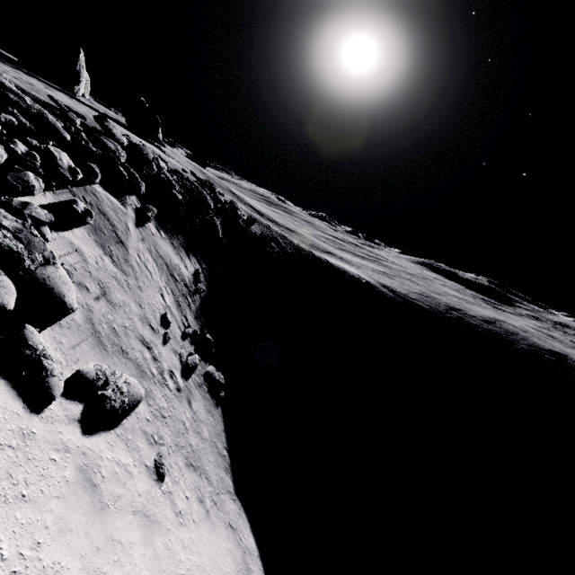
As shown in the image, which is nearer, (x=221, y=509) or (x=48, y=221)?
(x=48, y=221)

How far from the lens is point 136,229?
46.8ft

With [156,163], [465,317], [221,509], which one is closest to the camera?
[221,509]

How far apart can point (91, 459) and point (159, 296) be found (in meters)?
7.72

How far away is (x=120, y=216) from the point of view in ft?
44.5

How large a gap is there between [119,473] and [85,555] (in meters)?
1.88

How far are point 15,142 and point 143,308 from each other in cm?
692

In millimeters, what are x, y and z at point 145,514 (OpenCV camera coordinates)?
(-3945, 6325, 8016)

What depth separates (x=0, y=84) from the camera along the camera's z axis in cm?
1070

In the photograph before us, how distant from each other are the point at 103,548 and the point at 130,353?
541 cm

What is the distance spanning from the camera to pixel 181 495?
9.66m

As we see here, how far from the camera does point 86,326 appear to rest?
917 cm

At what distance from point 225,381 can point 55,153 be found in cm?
1269

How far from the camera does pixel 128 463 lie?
8.30 metres

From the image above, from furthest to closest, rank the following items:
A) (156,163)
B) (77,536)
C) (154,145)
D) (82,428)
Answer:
(154,145)
(156,163)
(82,428)
(77,536)

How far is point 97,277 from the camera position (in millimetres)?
10555

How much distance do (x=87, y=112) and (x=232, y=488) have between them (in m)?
27.6

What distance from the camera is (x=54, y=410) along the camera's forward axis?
695 centimetres

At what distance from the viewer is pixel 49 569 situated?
5.38 m

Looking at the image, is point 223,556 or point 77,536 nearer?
point 77,536

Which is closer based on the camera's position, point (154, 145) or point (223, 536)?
point (223, 536)

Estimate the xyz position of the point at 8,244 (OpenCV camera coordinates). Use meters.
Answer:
(-6.94, -1.06, 7.15)

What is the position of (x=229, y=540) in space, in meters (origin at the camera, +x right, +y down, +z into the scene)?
(-2.20, 9.60, 10.91)
